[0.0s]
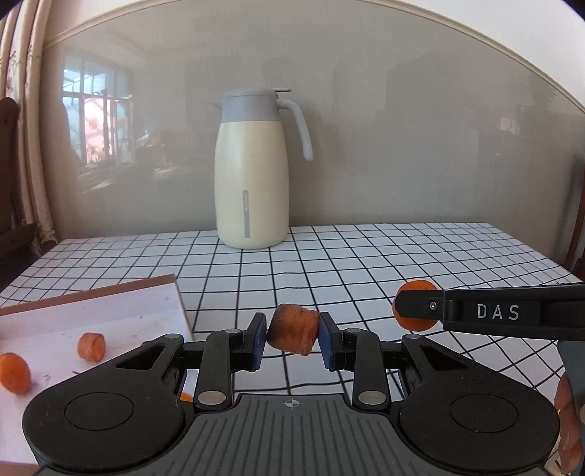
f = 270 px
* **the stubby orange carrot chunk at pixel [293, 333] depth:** 13 centimetres
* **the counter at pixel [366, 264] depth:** 42 centimetres
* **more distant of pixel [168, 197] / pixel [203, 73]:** Pixel [168, 197]
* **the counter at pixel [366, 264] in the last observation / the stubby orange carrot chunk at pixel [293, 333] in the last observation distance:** 31 centimetres
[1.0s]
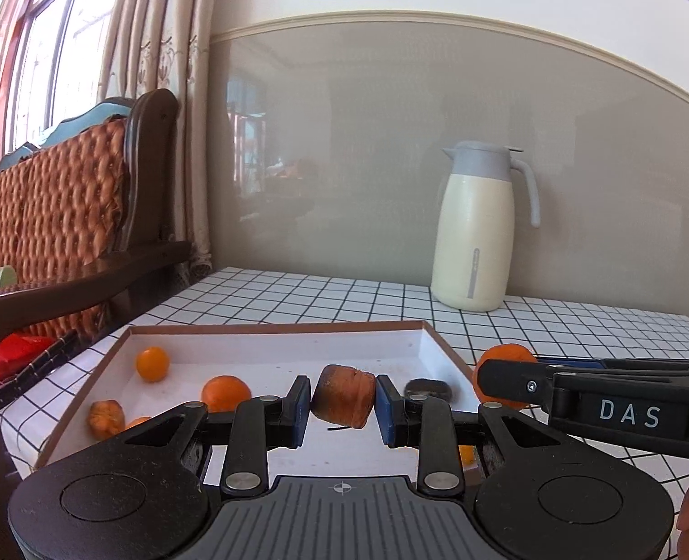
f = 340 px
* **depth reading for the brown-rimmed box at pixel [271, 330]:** 34 centimetres
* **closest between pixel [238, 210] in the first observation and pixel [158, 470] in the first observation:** Pixel [158, 470] in the first observation
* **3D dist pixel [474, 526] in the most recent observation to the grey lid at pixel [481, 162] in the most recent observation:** 51 centimetres
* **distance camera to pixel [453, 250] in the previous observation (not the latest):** 47 centimetres
